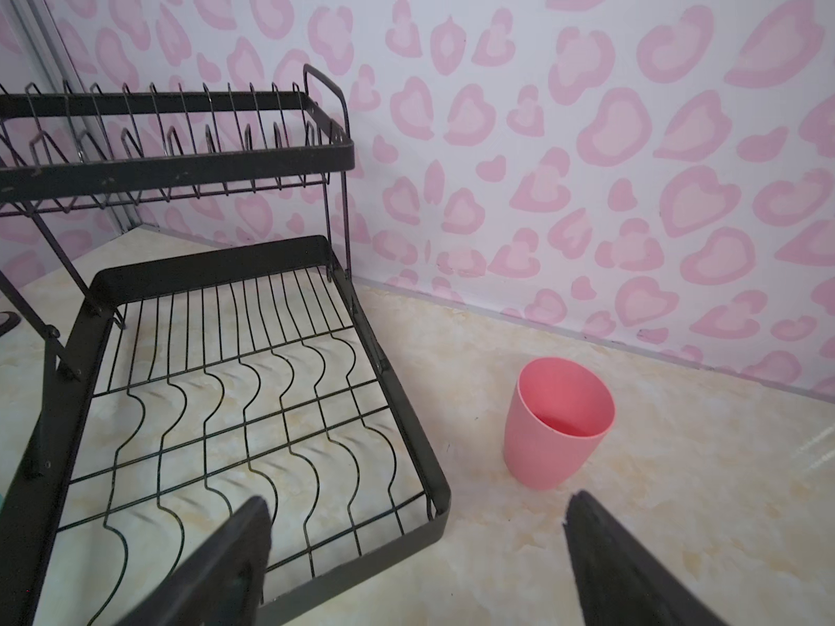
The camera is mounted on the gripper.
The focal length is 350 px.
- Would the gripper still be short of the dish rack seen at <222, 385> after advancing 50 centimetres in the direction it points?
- No.
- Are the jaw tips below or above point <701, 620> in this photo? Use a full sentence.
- The jaw tips appear above point <701, 620> in the photo.
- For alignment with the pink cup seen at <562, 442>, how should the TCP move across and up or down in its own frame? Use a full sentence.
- The alignment correction needed for the pink cup seen at <562, 442> in gripper coordinates is 11.4 centimetres to the right and 11.3 centimetres down.
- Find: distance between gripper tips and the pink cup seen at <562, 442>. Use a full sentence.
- The Euclidean distance from the gripper fingertips to the pink cup seen at <562, 442> is 21.0 centimetres.
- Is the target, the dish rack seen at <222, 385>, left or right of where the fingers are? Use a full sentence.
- To bring the tool in line with the dish rack seen at <222, 385>, nudge it left.
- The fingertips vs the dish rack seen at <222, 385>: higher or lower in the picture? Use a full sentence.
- The fingertips are lower in the picture.
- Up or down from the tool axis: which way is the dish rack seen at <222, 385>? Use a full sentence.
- For pointing at the dish rack seen at <222, 385>, the required vertical shift in gripper coordinates is down.
